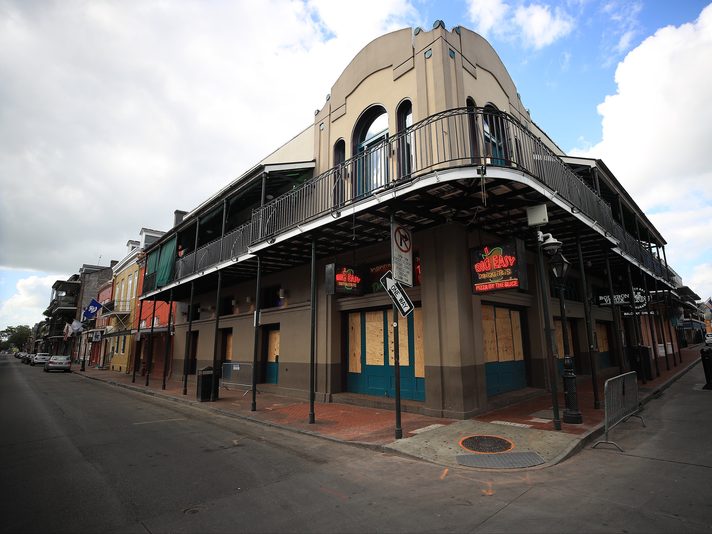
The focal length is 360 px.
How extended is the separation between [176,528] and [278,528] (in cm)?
103

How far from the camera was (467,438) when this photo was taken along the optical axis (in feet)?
22.1

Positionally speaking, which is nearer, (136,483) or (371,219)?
(136,483)

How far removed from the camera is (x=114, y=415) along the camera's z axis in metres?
10.0

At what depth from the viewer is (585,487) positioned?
14.8 feet

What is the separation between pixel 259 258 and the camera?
1166 centimetres

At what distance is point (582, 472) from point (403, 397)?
214 inches

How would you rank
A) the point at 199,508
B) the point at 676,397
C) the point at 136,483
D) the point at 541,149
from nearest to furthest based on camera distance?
the point at 199,508 → the point at 136,483 → the point at 541,149 → the point at 676,397

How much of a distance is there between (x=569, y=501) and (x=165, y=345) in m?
19.6

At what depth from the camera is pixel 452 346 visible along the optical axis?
28.3 feet

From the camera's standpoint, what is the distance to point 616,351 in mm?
18594

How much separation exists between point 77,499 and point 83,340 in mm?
50334

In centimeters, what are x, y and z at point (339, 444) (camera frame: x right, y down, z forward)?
(-33, 341, 700)

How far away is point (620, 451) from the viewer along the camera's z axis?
5.96 metres

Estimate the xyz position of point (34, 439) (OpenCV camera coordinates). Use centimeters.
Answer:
(-638, 343, 721)

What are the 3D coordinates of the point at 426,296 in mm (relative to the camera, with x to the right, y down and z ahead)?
(1804, 750, 9320)

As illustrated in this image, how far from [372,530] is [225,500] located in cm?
187

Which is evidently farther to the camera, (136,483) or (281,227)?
(281,227)

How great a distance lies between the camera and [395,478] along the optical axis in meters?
5.07

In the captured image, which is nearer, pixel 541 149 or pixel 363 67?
pixel 541 149

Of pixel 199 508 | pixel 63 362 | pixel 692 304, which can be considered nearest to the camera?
pixel 199 508

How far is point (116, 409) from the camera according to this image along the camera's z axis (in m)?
11.1

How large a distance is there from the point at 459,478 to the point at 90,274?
5802 cm
